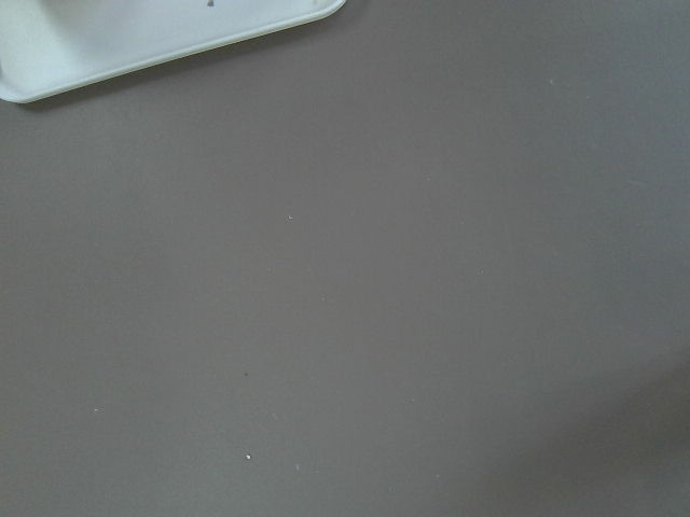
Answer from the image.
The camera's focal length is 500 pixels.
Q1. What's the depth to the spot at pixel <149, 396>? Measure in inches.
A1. I'd say 15.1 in.

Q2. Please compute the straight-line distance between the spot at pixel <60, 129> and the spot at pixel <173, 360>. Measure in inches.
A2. I get 8.1 in.

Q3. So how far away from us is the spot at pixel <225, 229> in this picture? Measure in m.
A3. Around 0.379 m.

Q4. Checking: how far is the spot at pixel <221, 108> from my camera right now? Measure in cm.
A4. Roughly 38.2 cm.

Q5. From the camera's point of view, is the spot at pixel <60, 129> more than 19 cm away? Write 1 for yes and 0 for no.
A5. 1

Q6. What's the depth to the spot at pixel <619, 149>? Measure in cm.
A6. 34.6 cm from the camera.

